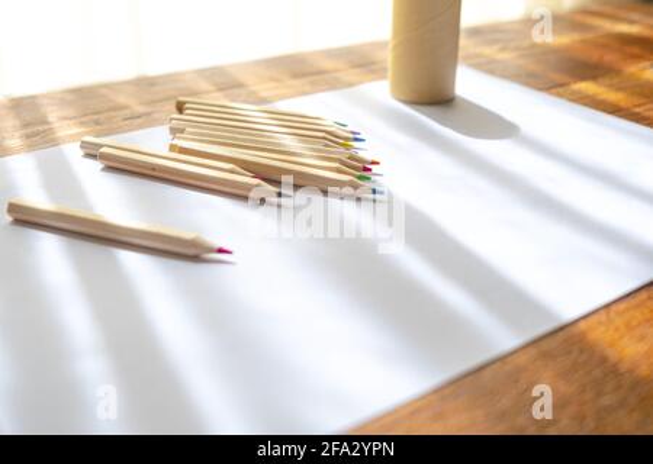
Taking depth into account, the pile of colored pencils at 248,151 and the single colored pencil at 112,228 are 8 centimeters apart.
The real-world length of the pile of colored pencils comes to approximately 13 centimeters.
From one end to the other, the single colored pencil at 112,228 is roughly 9 centimeters.
